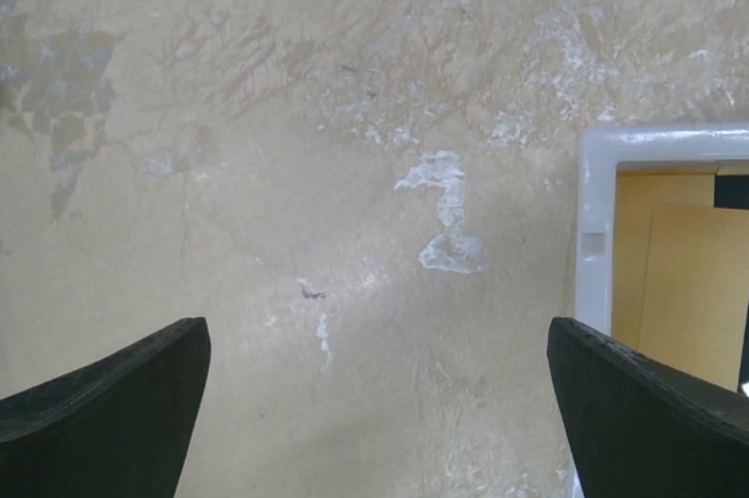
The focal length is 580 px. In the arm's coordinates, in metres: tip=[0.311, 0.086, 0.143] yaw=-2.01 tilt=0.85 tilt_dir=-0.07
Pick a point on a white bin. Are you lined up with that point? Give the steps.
White bin: pixel (596, 240)
Where the gripper would land if lowered vertically: (484, 282)
Gap right in the image ≈ 0.051 m
Gap up in the image ≈ 0.023 m
Image right, in the arm's axes = (cos(yaw), sin(yaw)) = (cos(-2.01), sin(-2.01)) = (-0.425, -0.905)
Image up, in the arm's axes = (-sin(yaw), cos(yaw)) = (0.905, -0.425)
Move = gap right × image right + gap up × image up = 0.051 × (-0.425, -0.905) + 0.023 × (0.905, -0.425) = (-0.001, -0.056) m
New position = tip + move = (0.311, 0.086) + (-0.001, -0.056) = (0.310, 0.030) m
Length of the move = √((-0.001)² + (-0.056)²) = 0.056 m
Lined up (within 0.02 m)? 0.056 ≥ 0.02, so no
